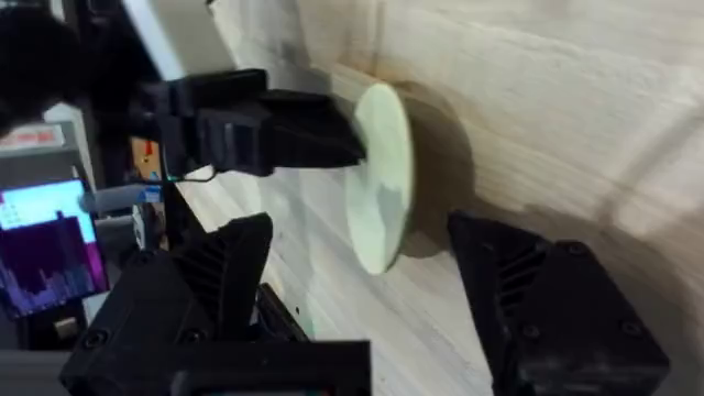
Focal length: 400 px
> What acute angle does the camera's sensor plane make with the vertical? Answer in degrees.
34
